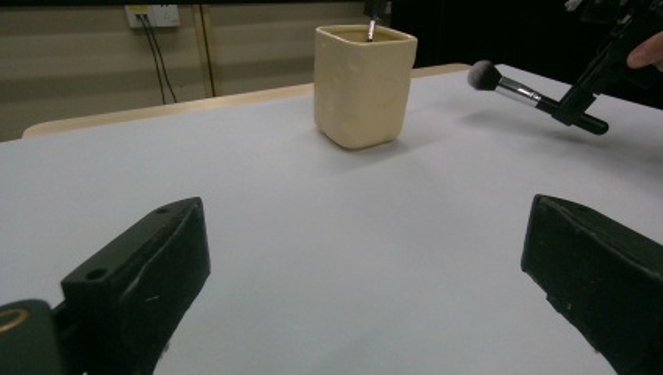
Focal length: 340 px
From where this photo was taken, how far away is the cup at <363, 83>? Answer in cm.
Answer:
31.1 cm
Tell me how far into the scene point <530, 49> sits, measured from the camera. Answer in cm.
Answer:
110.5 cm
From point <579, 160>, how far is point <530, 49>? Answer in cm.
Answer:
93.1 cm
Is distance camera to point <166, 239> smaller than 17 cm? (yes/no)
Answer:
yes
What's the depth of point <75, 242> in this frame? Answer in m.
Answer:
0.232 m
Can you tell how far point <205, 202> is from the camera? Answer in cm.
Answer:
27.5 cm
